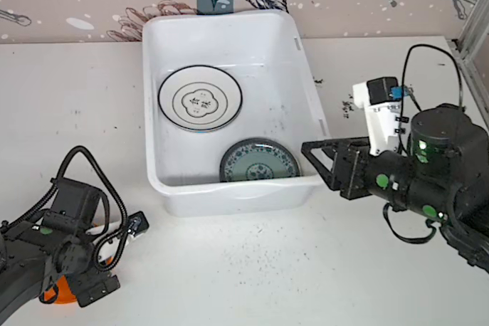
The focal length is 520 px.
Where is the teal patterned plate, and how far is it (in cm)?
(255, 159), 101.9 cm
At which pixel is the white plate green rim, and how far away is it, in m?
(193, 97), 1.111 m
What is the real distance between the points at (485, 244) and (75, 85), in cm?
89.7
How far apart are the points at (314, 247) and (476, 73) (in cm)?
64.9
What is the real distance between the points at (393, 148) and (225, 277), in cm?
40.9
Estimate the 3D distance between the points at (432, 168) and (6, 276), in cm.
45.9
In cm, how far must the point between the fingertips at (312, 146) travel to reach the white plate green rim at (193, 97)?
43.9
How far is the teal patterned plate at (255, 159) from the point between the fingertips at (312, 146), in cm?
31.9
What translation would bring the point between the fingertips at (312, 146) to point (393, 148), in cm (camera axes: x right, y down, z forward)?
8.1, -0.7, -7.9
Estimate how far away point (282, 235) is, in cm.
93.4
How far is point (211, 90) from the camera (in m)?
1.13
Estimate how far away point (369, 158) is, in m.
0.62
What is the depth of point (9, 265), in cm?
56.7
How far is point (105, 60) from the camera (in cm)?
123.0
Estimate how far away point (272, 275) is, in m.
0.89
